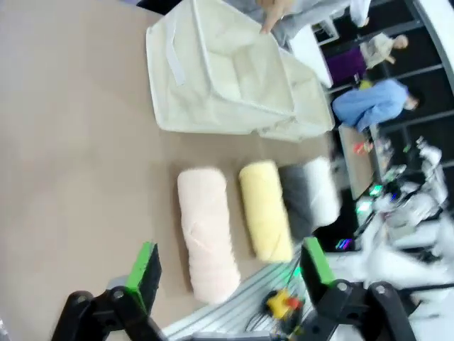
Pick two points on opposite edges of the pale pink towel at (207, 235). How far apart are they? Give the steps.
Physical size ≈ 7.3 cm
Edges: (184, 239), (229, 232)
Apparent size = √((229 − 184)² + (239 − 232)²) = 46 px
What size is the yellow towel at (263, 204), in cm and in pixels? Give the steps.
Physical size ≈ 20.8 cm
Edges: (255, 162), (275, 261)
Apparent size = √((275 − 255)² + (261 − 162)²) = 101 px
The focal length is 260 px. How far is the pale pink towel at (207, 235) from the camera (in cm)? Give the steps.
Distance = focal length × physical size / apparent size = 260 × 7.3 / 46 = 41.3 cm
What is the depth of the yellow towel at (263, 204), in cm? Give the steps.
Distance = focal length × physical size / apparent size = 260 × 20.8 / 101 = 53.5 cm
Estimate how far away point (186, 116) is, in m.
0.405
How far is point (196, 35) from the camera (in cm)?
34.6
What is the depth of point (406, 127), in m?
3.319
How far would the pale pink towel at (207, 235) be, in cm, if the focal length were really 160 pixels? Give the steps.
Distance = focal length × physical size / apparent size = 160 × 7.3 / 46 = 25.4 cm
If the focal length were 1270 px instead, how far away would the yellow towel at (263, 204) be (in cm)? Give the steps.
Distance = focal length × physical size / apparent size = 1270 × 20.8 / 101 = 261.5 cm
